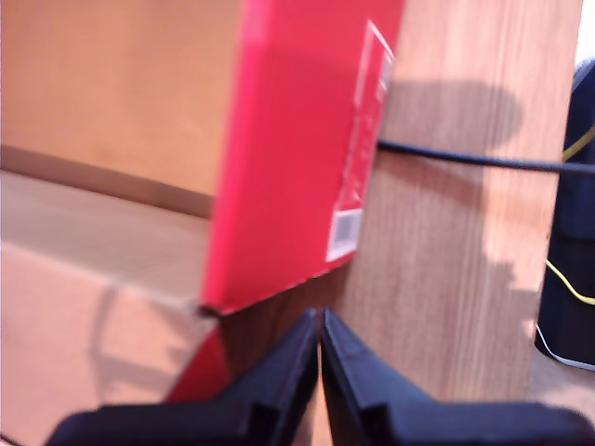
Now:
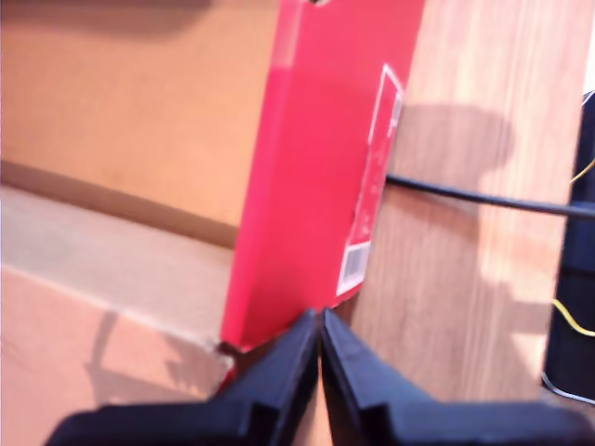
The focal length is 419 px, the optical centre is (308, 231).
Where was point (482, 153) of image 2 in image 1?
[474, 115]
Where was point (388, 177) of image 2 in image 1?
[379, 142]
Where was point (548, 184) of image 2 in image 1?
[540, 145]
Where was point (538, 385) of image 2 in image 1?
[533, 344]
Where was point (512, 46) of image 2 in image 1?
[504, 2]
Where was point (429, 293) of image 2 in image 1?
[423, 258]
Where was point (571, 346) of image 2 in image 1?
[569, 310]
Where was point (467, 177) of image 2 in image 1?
[459, 140]
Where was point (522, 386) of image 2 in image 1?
[516, 347]
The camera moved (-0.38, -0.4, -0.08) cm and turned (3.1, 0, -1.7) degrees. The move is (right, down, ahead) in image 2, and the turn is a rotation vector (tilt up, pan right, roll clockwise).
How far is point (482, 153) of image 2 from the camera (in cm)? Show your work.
Match in image 1: (474, 115)
Lens distortion: small
Corrected for the turn = (474, 115) rotated by (-3.1, 0, 1.7) degrees = (475, 144)
Parallax in y = 144 − 153 = -9 px, too small to triangulate
Estimated depth ≈ 18.9 cm
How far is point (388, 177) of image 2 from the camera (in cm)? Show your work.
Match in image 1: (379, 142)
Lens distortion: small
Corrected for the turn = (379, 142) rotated by (-3.1, 0, 1.7) degrees = (381, 168)
Parallax in y = 168 − 177 = -9 px, too small to triangulate
Estimated depth ≈ 20.2 cm
